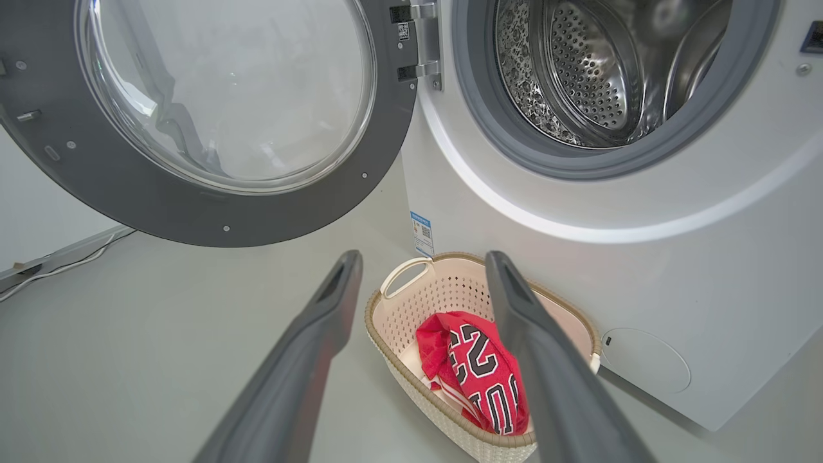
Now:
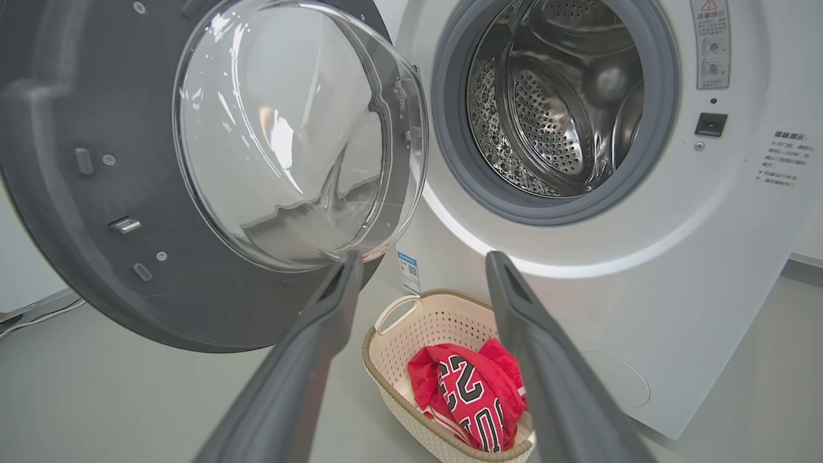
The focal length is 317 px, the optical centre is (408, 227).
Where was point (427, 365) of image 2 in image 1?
[436, 333]
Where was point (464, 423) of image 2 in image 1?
[474, 398]
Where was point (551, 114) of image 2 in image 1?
[594, 58]
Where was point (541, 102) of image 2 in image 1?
[583, 42]
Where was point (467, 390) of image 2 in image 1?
[478, 362]
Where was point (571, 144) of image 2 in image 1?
[615, 93]
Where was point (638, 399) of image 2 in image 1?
[676, 384]
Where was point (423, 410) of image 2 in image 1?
[430, 381]
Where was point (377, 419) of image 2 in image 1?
[381, 386]
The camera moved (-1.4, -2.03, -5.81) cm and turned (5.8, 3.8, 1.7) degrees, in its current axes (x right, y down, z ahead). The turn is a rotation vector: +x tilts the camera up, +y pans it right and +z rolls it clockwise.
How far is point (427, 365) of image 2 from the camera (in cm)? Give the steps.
Same point in image 1: (436, 333)
Lens distortion: small
Without the rotation = (436, 333) rotated by (-5.8, -3.8, -1.7) degrees = (419, 369)
Parallax in x = 419 − 427 = -8 px, too small to triangulate
Estimated depth ≈ 55.1 cm
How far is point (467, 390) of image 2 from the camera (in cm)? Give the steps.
Same point in image 1: (478, 362)
Lens distortion: small
Without the rotation = (478, 362) rotated by (-5.8, -3.8, -1.7) degrees = (464, 398)
Parallax in y = 398 − 390 = 8 px, too small to triangulate
Estimated depth ≈ 45.0 cm
